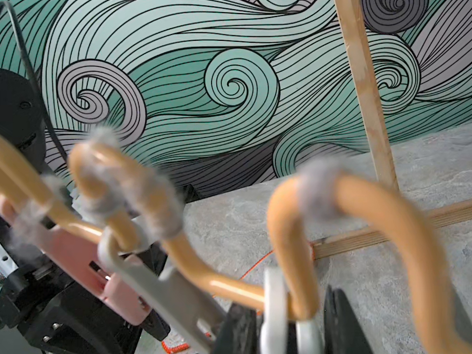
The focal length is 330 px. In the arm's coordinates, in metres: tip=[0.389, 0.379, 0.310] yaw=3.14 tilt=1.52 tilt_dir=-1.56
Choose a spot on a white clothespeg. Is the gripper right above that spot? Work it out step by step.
White clothespeg: at (311, 351)
Spot straight below the gripper: (286, 332)
Gap right in the picture ~ 0.011 m
Gap up in the picture ~ -0.014 m
Picture right, in the arm's axes = (cos(yaw), sin(yaw)) = (cos(3.14), sin(3.14)) = (-1.000, 0.002)
Picture up, in the arm's axes = (-sin(yaw), cos(yaw)) = (-0.002, -1.000)
Move = gap right * picture right + gap up * picture up = 0.011 * (-1.000, 0.002) + (-0.014) * (-0.002, -1.000) = (-0.011, 0.014) m
Target = tip + move = (0.389, 0.379) + (-0.011, 0.014) = (0.378, 0.393) m
Length of the move = sqrt((-0.011)**2 + 0.014**2) = 0.018 m
Lined up (within 0.02 m)? 0.018 < 0.02, so yes
